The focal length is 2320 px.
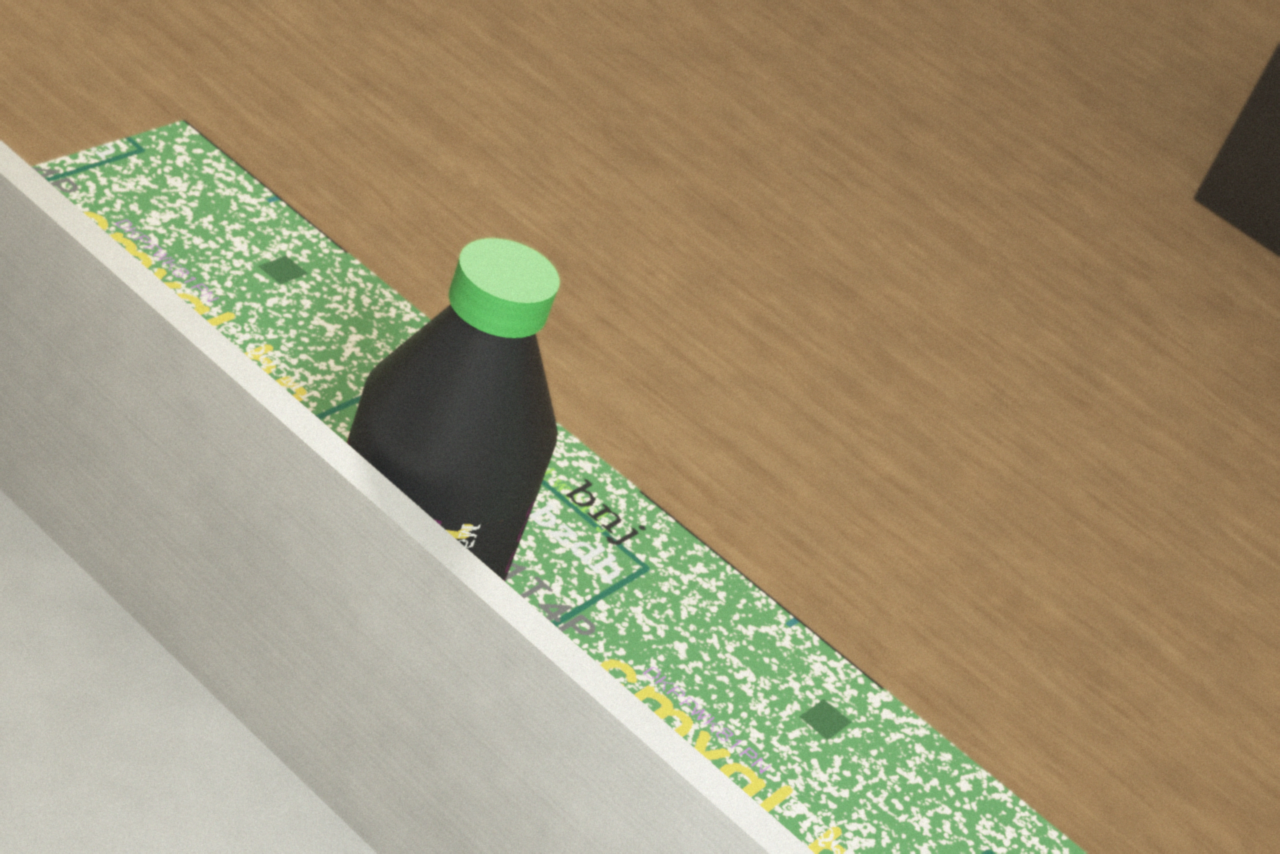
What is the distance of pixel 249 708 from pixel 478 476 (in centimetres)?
12.4

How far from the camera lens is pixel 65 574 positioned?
30.56 inches

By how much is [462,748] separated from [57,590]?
0.559ft

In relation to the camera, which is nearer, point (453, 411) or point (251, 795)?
point (453, 411)

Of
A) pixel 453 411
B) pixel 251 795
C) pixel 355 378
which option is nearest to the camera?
pixel 453 411

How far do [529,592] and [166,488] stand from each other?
160mm

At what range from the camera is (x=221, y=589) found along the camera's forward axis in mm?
734

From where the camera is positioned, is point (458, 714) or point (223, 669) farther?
point (223, 669)

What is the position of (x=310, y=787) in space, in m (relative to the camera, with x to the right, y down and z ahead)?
(-0.105, 0.115, 0.738)

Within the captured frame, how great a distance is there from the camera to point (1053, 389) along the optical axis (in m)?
2.67

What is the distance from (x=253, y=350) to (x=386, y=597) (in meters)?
0.24

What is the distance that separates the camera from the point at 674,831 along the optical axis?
0.64 metres

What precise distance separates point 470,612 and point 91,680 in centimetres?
15.5

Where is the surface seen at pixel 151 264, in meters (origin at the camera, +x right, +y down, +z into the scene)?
(-0.194, -0.065, 0.922)

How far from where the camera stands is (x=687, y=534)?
89.7 centimetres

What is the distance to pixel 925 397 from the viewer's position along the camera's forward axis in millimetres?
2574

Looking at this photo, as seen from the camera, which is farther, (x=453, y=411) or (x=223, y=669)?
(x=223, y=669)

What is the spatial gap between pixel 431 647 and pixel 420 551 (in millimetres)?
31

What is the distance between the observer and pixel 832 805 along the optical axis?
0.81m

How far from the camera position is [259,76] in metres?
2.65

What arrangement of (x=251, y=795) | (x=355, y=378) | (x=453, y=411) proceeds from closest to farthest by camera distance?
(x=453, y=411) < (x=251, y=795) < (x=355, y=378)

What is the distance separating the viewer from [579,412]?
2361mm

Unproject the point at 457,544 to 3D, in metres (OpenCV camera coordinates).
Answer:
(-0.053, 0.034, 0.670)
